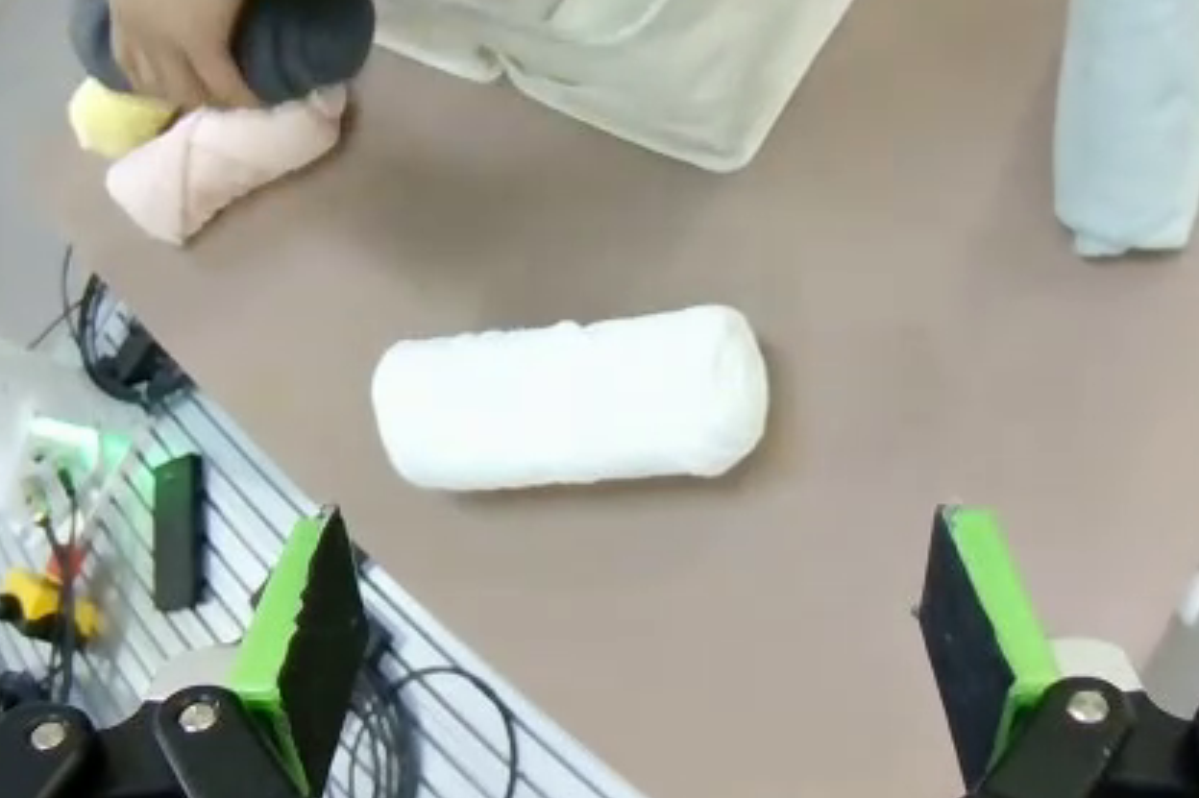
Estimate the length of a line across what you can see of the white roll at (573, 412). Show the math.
Actual span ≈ 8.6 cm
Edges: (563, 321), (581, 484)
Span in pixels = √((581 − 563)² + (484 − 321)²) = 164 px
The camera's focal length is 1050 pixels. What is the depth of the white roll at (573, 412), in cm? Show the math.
Depth = focal length × actual span ÷ span in pixels = 1050 × 8.6 ÷ 164 = 55.1 cm
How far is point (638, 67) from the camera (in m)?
0.545
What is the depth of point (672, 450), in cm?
51.1
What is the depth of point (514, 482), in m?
0.559
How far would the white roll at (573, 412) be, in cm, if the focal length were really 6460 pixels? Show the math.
Depth = focal length × actual span ÷ span in pixels = 6460 × 8.6 ÷ 164 = 338.8 cm
